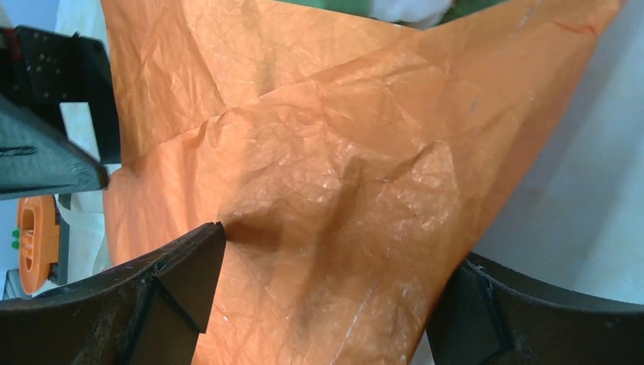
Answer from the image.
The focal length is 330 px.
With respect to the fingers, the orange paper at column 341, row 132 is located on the right.
